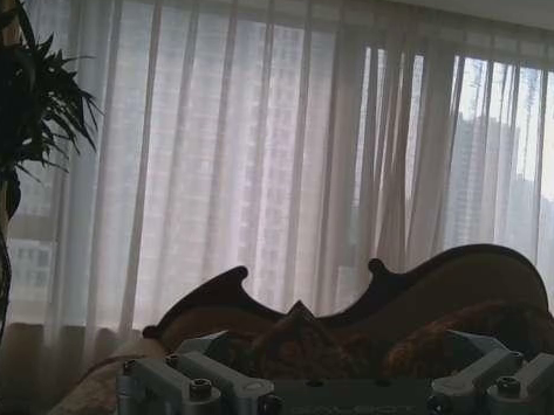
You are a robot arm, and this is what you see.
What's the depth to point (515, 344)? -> approx. 1.54 meters
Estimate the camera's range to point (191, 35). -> approx. 2.40 meters
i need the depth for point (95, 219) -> approx. 2.32 meters
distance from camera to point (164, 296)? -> approx. 2.33 meters
